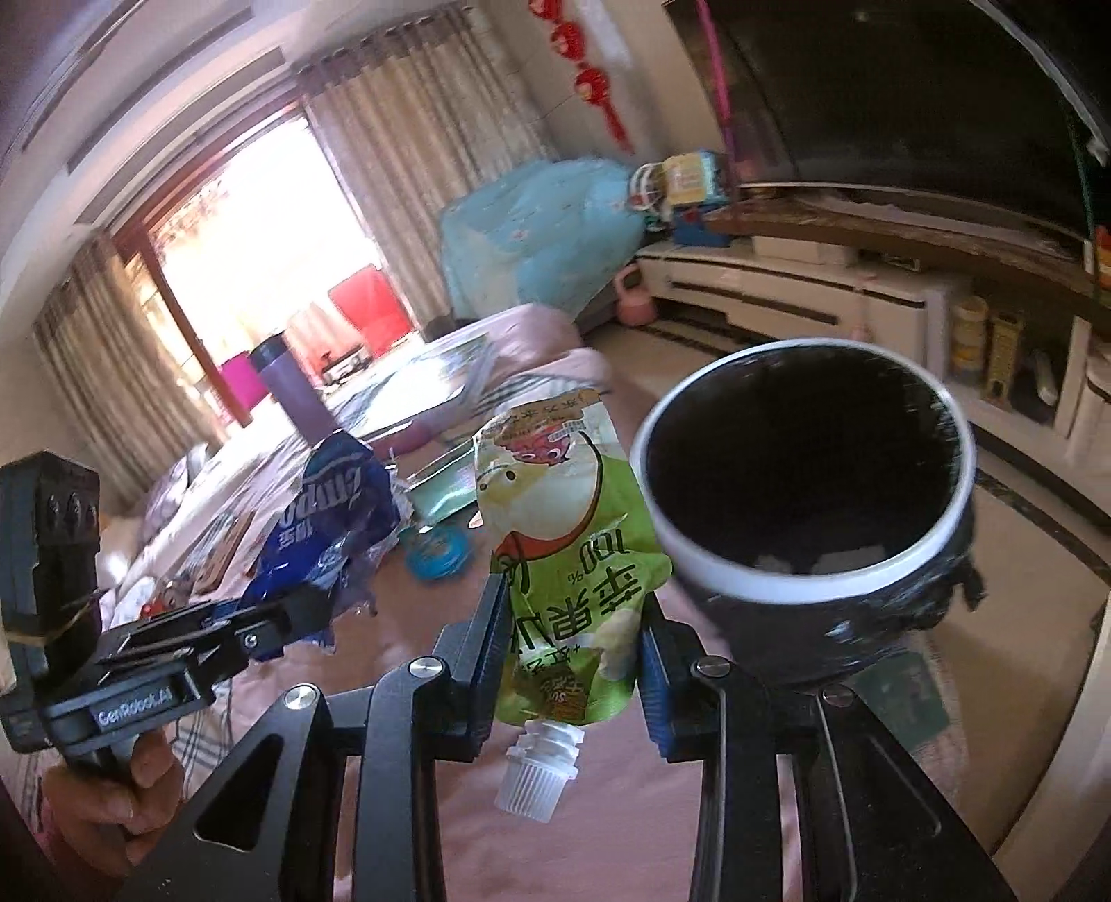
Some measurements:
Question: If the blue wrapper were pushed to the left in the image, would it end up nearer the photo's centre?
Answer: no

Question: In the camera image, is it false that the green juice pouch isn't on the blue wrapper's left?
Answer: no

